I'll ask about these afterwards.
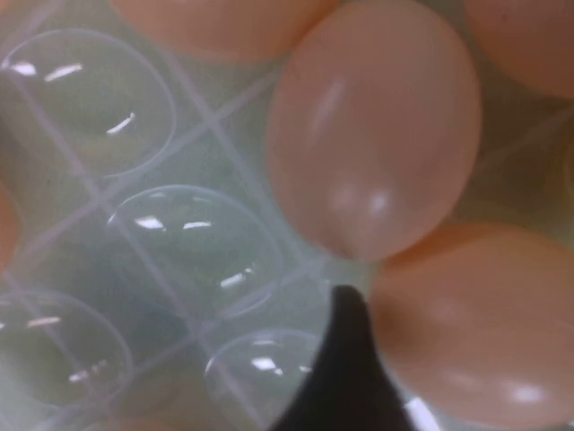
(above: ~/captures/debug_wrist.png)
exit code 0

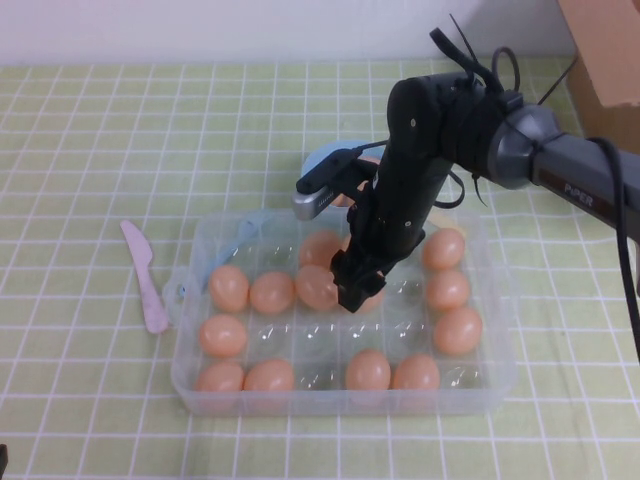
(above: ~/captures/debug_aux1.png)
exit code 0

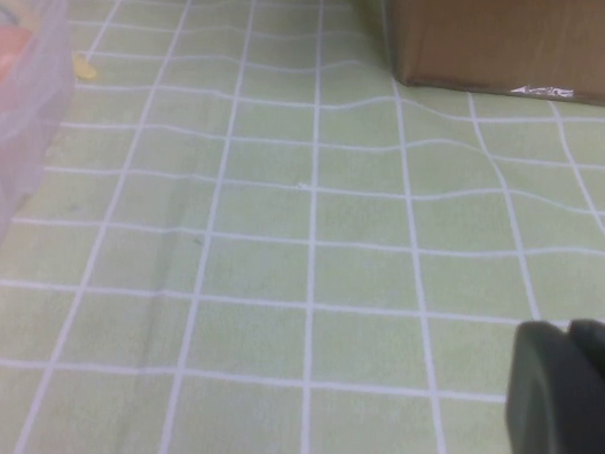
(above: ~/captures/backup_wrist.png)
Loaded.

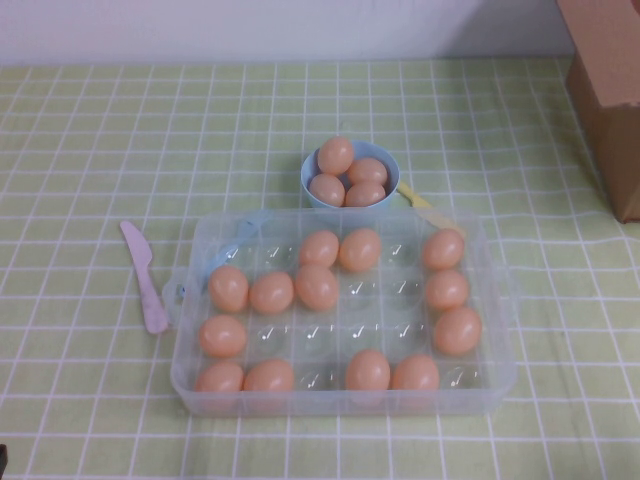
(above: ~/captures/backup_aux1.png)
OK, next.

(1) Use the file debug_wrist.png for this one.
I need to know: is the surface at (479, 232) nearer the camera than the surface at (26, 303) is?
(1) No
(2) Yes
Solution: (2)
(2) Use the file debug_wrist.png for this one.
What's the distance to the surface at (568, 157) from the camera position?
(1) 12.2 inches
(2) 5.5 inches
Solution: (2)
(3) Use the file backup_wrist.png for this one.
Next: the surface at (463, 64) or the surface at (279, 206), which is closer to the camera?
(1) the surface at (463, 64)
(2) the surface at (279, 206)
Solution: (2)
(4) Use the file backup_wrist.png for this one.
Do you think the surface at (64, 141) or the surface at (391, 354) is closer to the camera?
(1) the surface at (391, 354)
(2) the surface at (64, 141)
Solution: (1)
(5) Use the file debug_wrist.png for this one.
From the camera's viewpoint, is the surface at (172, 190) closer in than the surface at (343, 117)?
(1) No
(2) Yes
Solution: (1)
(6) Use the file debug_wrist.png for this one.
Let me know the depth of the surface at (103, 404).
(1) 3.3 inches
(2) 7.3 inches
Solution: (2)
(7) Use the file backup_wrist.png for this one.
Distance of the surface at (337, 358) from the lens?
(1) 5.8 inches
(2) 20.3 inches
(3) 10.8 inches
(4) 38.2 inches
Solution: (3)
